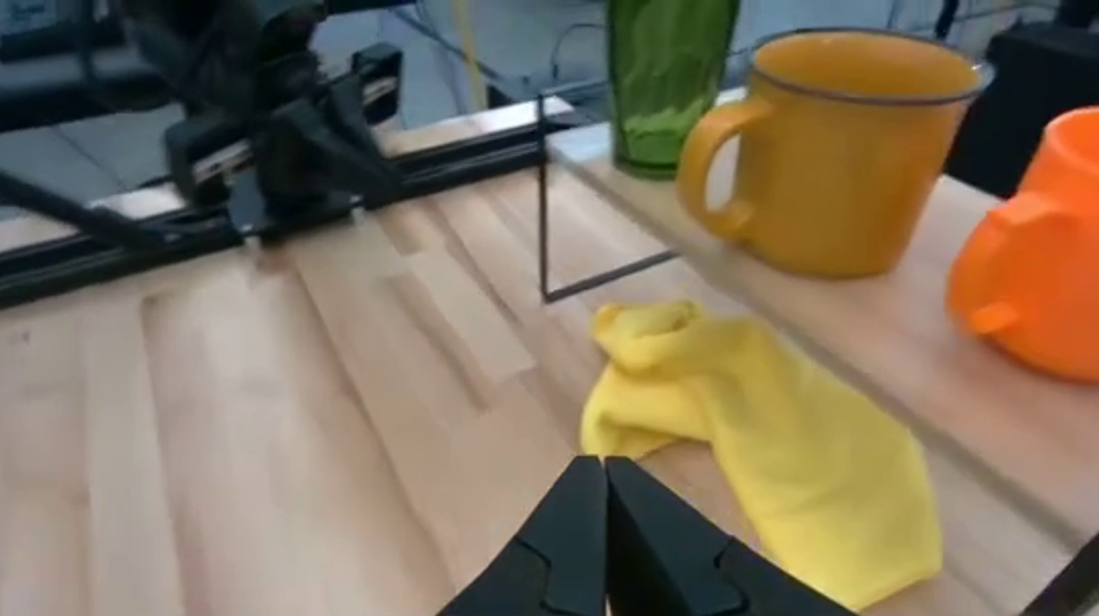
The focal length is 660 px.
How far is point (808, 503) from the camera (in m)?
0.408
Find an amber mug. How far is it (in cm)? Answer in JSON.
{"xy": [844, 122], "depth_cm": 28.4}
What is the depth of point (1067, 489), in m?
0.243
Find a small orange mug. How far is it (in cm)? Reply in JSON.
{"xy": [1077, 264], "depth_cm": 24.3}
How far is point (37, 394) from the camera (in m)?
0.500
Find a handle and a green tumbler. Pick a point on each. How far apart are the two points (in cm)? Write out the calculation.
Handle: at (1029, 211), depth ≈ 24.3 cm
Green tumbler: at (668, 33), depth ≈ 36.2 cm
Difference across the image ≈ 17.0 cm
Depth difference = 36.2 − 24.3 = 11.9 cm
Straight-line distance = √(difference across the image² + depth difference²) = √(17.0² + 11.9²) = 20.8 cm
